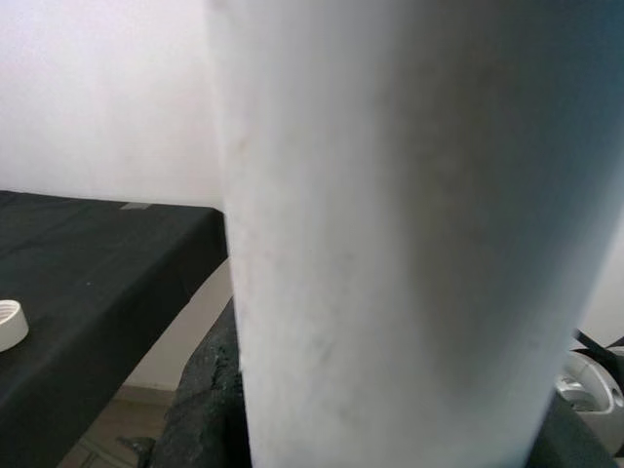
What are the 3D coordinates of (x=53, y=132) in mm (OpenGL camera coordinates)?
(-549, 214, -836)

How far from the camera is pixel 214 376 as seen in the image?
2.71 inches

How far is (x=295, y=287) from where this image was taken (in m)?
0.057

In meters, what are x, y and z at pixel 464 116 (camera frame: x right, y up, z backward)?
(0.018, 0.014, -0.046)

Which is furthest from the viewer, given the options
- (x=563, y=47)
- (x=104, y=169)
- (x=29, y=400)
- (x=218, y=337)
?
(x=104, y=169)

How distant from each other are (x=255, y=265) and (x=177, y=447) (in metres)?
0.031

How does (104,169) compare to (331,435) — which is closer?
(331,435)

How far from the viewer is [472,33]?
43mm

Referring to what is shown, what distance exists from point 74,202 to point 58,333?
0.486 metres

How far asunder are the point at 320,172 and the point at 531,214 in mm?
28

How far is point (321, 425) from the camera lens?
62mm

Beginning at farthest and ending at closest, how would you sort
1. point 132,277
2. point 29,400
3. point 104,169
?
point 104,169
point 132,277
point 29,400

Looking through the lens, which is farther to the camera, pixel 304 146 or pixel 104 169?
pixel 104 169

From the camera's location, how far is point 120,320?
0.594 meters

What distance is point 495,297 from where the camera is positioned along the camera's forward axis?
54 millimetres

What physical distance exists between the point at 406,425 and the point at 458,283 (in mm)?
24

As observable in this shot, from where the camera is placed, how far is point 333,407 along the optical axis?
6.0 cm

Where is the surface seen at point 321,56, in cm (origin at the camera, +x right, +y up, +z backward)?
(0.1, 2.1, -4.6)

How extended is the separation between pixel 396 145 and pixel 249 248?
27 mm

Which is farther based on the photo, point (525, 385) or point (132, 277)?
point (132, 277)

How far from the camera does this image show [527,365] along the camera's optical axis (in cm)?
6.1

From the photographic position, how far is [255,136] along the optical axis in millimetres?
54

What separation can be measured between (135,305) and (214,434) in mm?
624
